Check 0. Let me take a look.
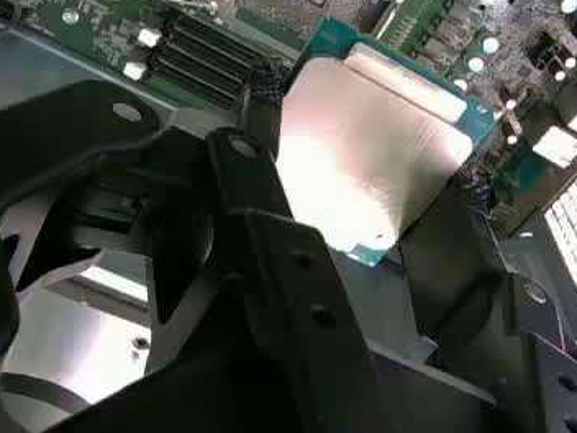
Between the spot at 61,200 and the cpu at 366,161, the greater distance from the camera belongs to the cpu at 366,161.
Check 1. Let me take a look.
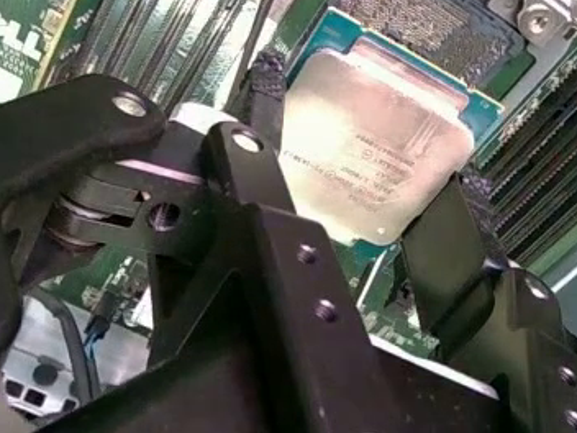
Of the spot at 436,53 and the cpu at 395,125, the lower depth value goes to the cpu at 395,125.
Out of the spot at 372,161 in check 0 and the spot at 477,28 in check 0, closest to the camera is the spot at 372,161 in check 0.
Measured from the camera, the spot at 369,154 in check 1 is 6 inches away.
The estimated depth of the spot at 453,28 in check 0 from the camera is 13 inches.
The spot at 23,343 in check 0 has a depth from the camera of 16 inches.
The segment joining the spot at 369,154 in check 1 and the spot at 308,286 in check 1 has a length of 3 inches.
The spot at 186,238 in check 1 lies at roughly 4 inches from the camera.
